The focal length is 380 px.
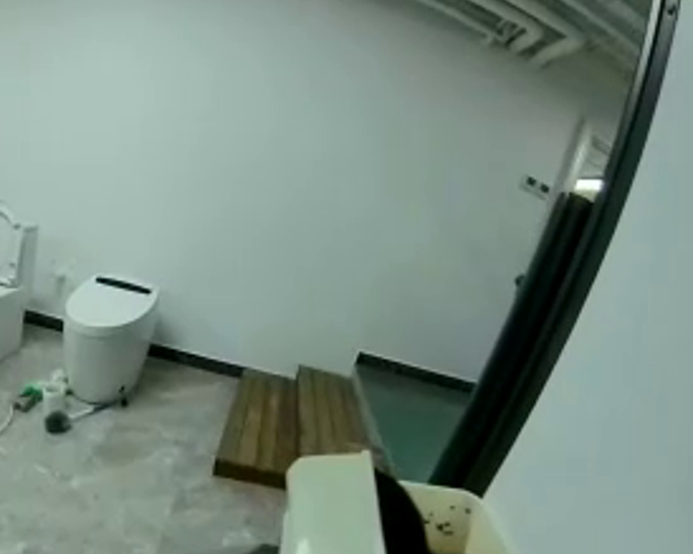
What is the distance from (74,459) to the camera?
46.78 inches

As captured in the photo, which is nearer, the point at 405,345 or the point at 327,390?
the point at 327,390

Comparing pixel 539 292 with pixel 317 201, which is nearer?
pixel 539 292

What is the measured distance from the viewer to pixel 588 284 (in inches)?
6.25

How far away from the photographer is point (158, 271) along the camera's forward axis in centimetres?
220.8

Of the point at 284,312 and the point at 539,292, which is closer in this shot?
the point at 539,292

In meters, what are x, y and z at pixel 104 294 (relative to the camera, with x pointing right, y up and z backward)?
(-1.200, -0.047, -1.733)

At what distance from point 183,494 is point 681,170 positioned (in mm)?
1586

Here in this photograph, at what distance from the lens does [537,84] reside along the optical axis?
2.290m

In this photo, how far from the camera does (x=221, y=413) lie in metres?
1.877

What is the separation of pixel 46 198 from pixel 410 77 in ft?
7.547

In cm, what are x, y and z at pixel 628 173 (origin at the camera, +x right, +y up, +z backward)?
(12.7, 5.2, -15.4)

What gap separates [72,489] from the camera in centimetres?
104.3

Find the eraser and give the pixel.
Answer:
(332, 552)

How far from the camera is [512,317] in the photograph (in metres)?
0.191

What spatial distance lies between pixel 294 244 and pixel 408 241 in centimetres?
68.3

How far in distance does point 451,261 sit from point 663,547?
7.832 feet

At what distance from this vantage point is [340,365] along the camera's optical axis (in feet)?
7.935
